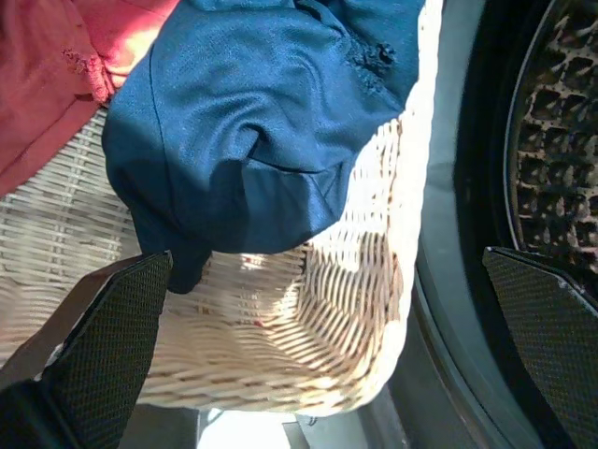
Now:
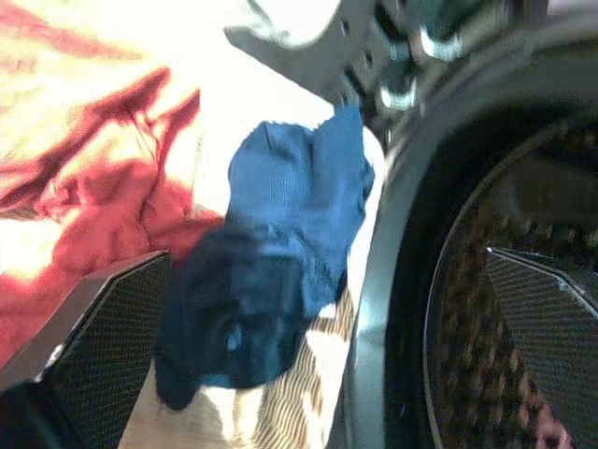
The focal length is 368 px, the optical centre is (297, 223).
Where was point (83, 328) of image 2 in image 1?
on the gripper
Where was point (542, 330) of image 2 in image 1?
on the gripper
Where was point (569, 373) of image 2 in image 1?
on the gripper
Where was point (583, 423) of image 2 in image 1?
on the gripper
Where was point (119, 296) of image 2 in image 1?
on the gripper
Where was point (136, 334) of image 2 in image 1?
on the gripper
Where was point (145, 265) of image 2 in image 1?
on the gripper
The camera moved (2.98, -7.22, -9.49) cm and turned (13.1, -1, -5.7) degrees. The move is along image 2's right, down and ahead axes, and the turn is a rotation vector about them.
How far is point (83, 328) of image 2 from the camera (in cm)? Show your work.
Same point in image 1: it moves with the camera, so can't triangulate
Depth ≈ 6.6 cm
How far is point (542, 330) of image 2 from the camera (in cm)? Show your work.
Same point in image 1: it moves with the camera, so can't triangulate
Depth ≈ 8.2 cm
